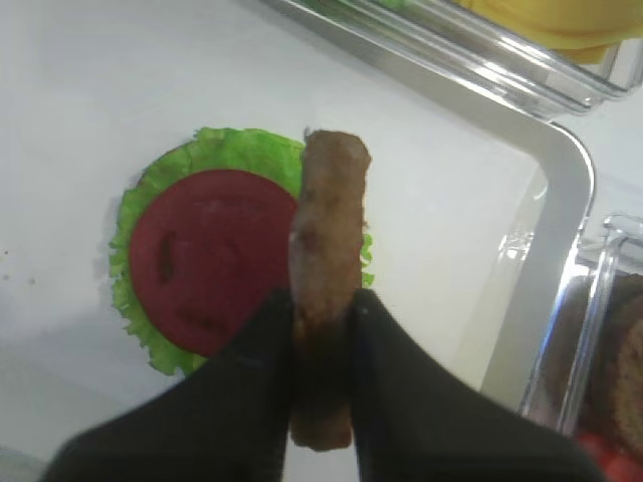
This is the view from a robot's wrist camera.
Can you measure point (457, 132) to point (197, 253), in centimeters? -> about 15.0 cm
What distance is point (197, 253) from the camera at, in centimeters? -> about 20.3 cm
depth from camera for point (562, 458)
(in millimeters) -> about 52 mm
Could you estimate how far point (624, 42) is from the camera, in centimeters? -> about 22.5 cm
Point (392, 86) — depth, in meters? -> about 0.256 m
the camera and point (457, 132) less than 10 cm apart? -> no
